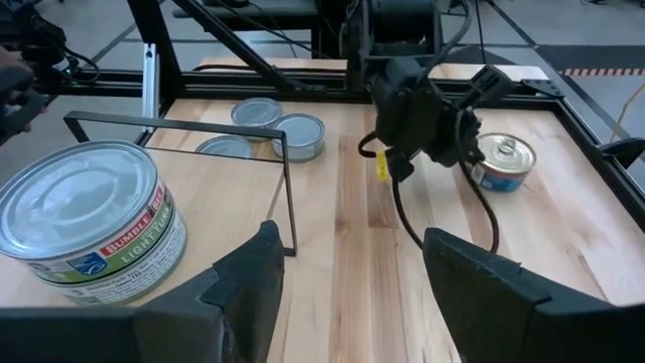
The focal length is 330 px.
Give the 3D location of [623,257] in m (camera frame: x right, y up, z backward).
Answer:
(0.361, -0.091, -0.395)

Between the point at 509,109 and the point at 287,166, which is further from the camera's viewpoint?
the point at 509,109

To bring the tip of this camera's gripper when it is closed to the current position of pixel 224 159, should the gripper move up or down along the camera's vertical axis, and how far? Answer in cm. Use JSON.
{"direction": "up", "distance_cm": 4.0}

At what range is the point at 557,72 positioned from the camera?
245.9cm

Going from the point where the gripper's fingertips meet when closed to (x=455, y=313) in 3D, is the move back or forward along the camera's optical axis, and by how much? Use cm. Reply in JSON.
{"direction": "back", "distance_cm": 2.5}

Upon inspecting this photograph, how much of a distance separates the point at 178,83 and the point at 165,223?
1.651 feet

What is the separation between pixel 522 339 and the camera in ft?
0.20

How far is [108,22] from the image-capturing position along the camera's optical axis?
2.99m

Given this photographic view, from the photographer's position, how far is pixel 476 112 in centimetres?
60.8

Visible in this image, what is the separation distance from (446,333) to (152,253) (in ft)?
0.95

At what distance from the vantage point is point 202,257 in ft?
0.75

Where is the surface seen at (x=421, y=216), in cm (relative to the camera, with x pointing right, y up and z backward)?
(12.7, -4.4, -43.9)

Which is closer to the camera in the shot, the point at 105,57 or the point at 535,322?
the point at 535,322

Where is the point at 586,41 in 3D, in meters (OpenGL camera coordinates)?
(2.272, 1.244, -2.839)

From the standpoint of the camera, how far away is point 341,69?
69.4 cm

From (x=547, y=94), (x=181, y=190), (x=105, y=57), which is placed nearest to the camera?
(x=181, y=190)

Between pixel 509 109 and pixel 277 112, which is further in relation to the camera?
pixel 509 109

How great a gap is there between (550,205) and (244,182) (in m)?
0.42

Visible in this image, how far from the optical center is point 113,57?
250.9 cm

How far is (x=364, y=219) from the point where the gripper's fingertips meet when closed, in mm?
330

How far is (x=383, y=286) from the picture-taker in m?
0.37

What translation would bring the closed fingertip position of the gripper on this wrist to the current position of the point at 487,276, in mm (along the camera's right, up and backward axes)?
(24, -2, 39)

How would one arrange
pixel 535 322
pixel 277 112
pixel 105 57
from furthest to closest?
pixel 105 57 → pixel 277 112 → pixel 535 322

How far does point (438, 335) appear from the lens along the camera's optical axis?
13.05 inches

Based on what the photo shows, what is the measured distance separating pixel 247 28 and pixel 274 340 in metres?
0.73

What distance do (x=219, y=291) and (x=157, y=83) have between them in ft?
2.00

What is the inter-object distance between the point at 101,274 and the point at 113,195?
0.146 ft
